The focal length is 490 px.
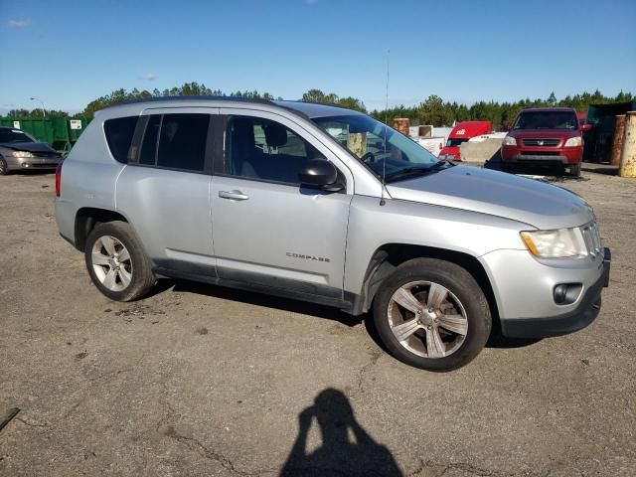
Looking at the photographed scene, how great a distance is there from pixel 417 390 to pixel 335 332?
3.22 feet

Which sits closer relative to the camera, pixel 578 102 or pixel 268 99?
pixel 268 99

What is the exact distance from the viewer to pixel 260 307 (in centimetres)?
446

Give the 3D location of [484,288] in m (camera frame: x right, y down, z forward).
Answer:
(1.11, 0.34, 3.29)

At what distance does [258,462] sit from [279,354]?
113cm

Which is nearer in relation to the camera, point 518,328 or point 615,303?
point 518,328

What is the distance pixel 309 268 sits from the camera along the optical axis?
3596 mm

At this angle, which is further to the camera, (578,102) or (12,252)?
(578,102)

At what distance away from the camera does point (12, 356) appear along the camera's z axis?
3637 millimetres

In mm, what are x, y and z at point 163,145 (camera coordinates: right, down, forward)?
(-1327, -798, 4215)

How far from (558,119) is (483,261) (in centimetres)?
1189

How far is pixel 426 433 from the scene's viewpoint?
108 inches

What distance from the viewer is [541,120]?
43.2 feet

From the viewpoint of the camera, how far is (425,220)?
3.15 meters

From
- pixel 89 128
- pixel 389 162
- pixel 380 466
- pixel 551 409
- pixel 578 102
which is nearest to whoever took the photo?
pixel 380 466

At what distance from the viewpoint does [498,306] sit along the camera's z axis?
310cm

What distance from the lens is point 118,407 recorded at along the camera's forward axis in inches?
118

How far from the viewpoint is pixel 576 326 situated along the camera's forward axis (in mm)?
3096

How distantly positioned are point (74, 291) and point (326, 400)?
3.17m

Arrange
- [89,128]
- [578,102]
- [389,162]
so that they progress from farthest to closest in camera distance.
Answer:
[578,102]
[89,128]
[389,162]

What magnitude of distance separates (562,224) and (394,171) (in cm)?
120

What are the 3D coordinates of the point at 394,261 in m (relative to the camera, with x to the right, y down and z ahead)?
(0.56, 0.17, 3.60)

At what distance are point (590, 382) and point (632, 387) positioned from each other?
24cm
